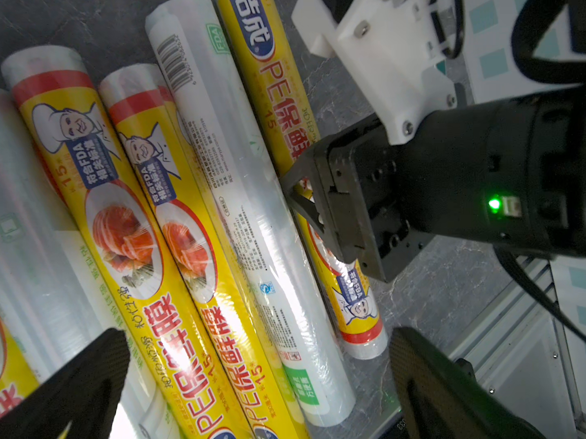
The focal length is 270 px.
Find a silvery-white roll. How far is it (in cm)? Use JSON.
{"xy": [184, 27], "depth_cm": 16.5}
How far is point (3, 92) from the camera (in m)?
0.143
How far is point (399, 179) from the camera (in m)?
0.132
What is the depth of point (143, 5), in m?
0.199
